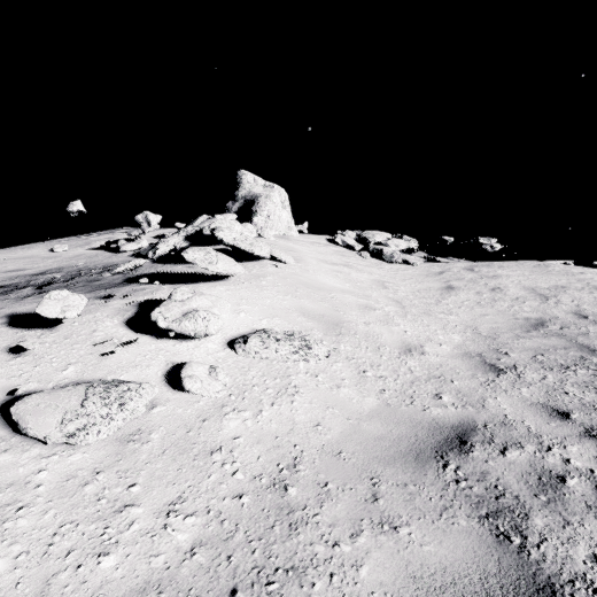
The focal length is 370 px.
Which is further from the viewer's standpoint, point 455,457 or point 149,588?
point 455,457

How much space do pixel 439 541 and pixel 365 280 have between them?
24.8 ft

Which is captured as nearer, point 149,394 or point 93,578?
point 93,578

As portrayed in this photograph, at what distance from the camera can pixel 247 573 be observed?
194 centimetres

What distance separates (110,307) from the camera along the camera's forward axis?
17.3 feet

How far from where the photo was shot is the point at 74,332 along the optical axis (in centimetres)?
441

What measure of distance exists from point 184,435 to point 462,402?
299 cm

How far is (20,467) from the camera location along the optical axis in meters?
2.55

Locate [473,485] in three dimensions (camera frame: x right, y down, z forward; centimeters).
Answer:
(127, 137, 274)

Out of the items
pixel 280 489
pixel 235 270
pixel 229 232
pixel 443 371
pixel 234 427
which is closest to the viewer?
pixel 280 489

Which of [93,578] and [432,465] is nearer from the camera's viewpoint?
[93,578]

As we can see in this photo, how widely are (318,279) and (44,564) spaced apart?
21.6 feet

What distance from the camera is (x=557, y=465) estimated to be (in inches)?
119

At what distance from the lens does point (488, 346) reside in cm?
639

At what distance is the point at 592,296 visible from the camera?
9998 mm

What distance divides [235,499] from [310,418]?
1.17 meters

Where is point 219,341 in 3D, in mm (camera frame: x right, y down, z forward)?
(-1011, 555, 4585)

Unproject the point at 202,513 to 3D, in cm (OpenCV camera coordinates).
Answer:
(-65, 144, 235)

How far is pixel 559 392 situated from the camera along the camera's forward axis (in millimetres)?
4483

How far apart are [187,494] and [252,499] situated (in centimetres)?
46

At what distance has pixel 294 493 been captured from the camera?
102 inches

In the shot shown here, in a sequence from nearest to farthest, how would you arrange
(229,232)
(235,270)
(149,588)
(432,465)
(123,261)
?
(149,588) < (432,465) < (235,270) < (229,232) < (123,261)

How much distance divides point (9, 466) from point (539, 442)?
436cm
